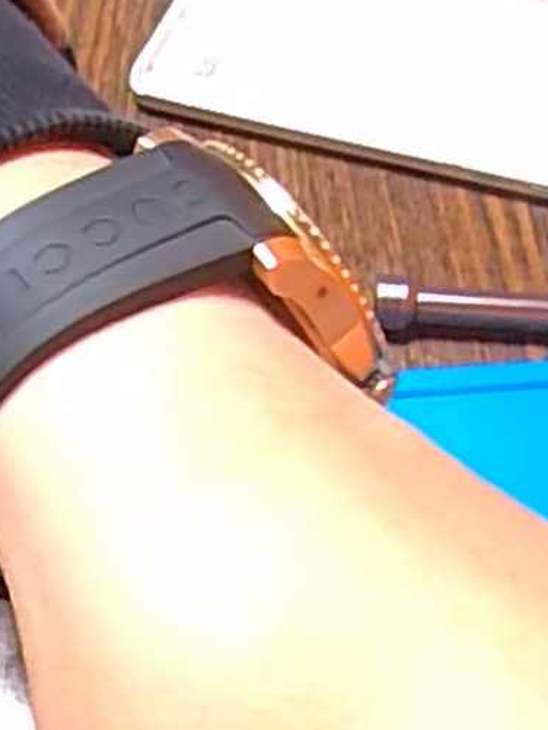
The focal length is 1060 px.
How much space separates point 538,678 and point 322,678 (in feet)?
0.08

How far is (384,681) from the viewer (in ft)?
0.36

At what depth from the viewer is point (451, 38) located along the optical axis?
311 millimetres

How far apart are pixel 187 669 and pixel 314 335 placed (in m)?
0.05

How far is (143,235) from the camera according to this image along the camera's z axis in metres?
0.14

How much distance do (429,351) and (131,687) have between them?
0.13 metres

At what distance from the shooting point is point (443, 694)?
108mm

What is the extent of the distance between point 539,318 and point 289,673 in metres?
0.14

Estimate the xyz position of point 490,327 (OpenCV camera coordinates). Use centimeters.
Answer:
(4.5, -0.7, 22.7)

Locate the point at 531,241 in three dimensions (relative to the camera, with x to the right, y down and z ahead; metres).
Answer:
(0.058, -0.027, 0.247)

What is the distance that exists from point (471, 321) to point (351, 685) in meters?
0.13

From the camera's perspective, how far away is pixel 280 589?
4.39 inches

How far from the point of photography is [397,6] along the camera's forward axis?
1.017 ft

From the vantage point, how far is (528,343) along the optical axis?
0.23m

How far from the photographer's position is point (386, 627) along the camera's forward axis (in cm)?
11.1

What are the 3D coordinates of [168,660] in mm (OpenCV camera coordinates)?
(-11, 31, 109)

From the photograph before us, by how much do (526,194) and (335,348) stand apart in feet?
0.40

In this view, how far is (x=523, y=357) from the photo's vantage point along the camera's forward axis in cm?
22.5
